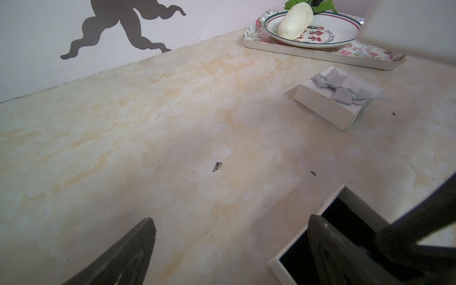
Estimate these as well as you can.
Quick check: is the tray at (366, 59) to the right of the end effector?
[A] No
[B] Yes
[B]
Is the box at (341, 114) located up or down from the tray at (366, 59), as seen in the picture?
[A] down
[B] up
[A]
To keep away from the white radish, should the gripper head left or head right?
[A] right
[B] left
[B]
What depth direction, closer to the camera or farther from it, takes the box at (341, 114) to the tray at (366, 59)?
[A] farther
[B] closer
[A]
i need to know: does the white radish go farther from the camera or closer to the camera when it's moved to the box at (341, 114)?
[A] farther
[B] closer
[B]
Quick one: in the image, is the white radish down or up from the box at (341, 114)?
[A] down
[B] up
[B]
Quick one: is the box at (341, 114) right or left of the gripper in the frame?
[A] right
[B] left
[A]
